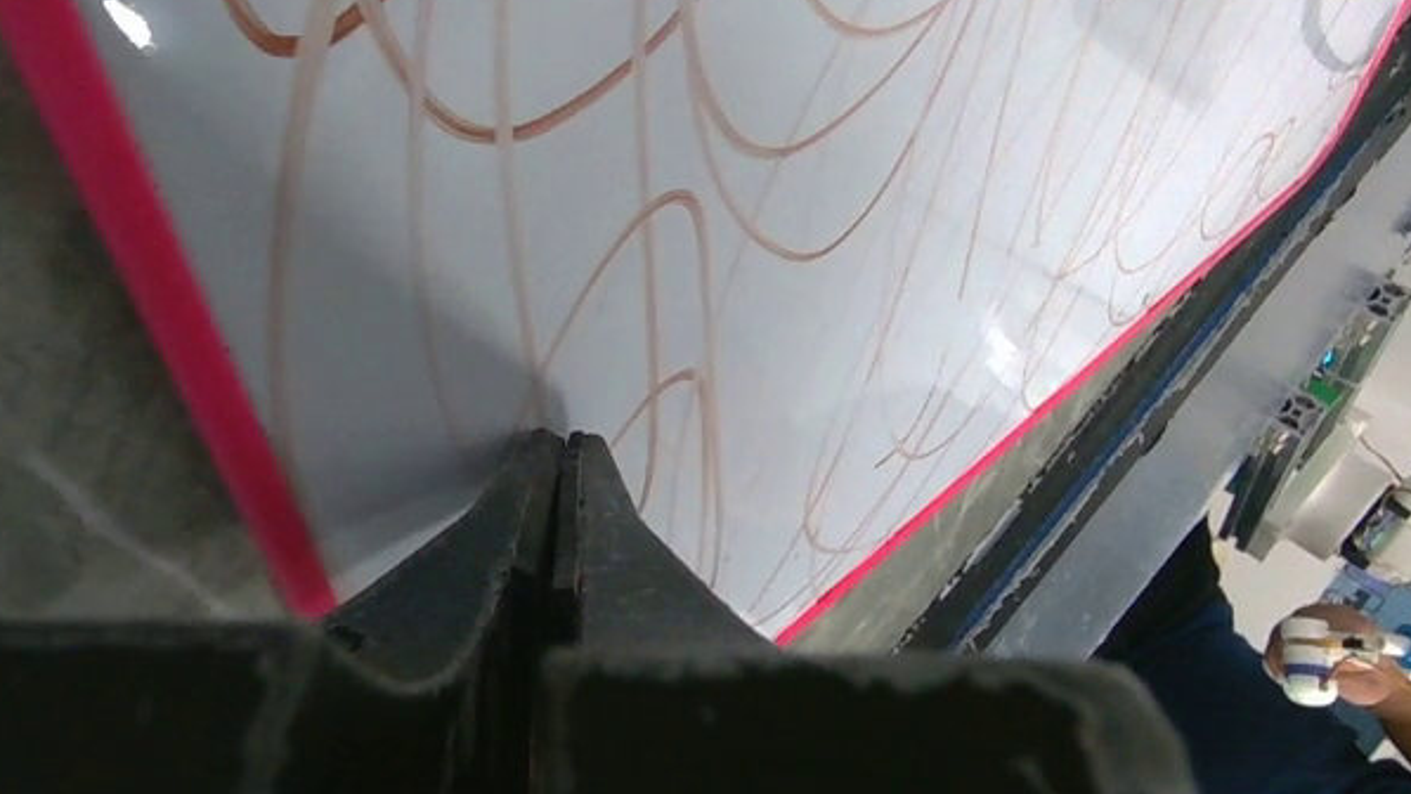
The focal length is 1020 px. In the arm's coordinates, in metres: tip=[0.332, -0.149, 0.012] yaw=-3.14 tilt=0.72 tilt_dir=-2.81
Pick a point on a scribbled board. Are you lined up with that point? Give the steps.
Scribbled board: pixel (693, 100)
Going straight down, the gripper lands at: (544, 432)
Error right in the image ≈ 0.024 m
Error up in the image ≈ 0.047 m
Image right, in the arm's axes = (cos(yaw), sin(yaw)) = (cos(-3.14), sin(-3.14)) = (-1.000, -0.002)
Image up, in the arm's axes = (-sin(yaw), cos(yaw)) = (0.002, -1.000)
Move = error right × image right + error up × image up = 0.024 × (-1.000, -0.002) + 0.047 × (0.002, -1.000) = (-0.024, -0.047) m
Target = tip + move = (0.332, -0.149) + (-0.024, -0.047) = (0.308, -0.196) m
Distance to move = √((-0.024)² + (-0.047)²) = 0.053 m
Lined up (within 0.02 m)? 0.053 ≥ 0.02, so no
